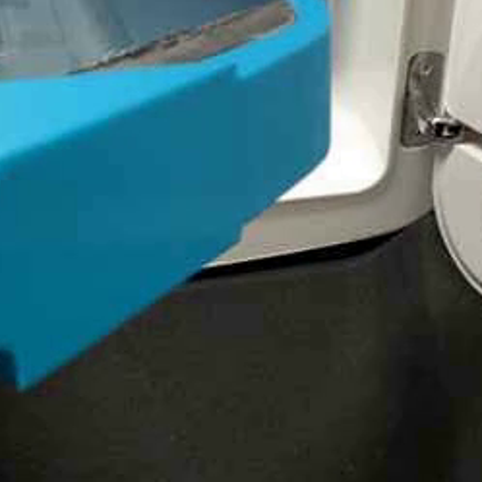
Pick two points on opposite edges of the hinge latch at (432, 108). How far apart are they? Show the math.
Physical size: about 2.8 cm
Edge pixels: (432, 53), (432, 144)
Size in pixels = 144 - 53 = 91 px
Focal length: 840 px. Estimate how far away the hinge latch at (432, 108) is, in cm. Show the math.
Depth = focal length * physical size / size in pixels = 840 * 2.8 / 91 = 25.8 cm
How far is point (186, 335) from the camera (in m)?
0.257
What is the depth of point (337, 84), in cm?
33.0
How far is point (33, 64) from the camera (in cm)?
26.8
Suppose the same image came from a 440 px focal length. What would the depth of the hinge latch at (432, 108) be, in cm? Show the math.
Depth = focal length * physical size / size in pixels = 440 * 2.8 / 91 = 13.5 cm
